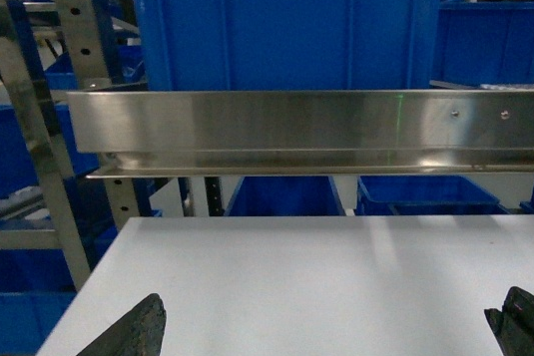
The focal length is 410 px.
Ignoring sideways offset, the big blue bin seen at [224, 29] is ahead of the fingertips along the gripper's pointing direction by 39.6 cm.
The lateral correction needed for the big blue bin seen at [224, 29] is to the left.
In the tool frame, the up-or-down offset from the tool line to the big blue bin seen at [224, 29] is 2.5 cm up.
